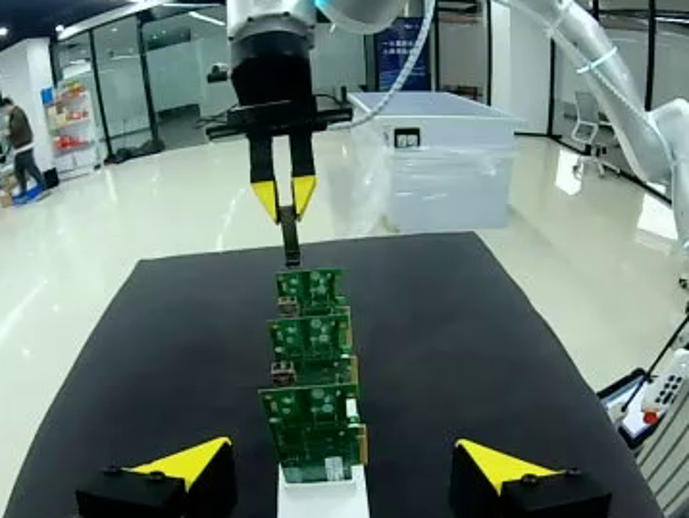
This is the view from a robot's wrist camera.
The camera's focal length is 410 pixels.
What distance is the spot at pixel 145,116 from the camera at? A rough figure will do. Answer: About 5.1 m from the camera.
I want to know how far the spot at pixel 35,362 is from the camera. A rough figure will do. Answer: Somewhere near 1.6 m.
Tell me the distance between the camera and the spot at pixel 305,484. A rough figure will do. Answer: 0.3 m, roughly.
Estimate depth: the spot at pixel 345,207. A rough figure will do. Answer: Roughly 3.1 m.
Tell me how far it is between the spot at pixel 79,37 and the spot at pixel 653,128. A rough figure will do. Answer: Somewhere around 6.8 m.
